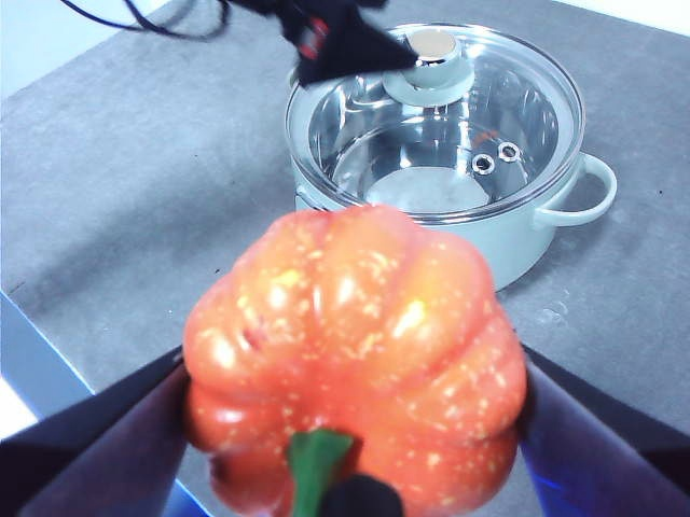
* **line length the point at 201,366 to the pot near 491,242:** 300 mm
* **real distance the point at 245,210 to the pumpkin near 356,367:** 478 mm
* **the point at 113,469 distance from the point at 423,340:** 50 mm
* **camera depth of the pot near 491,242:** 359 mm
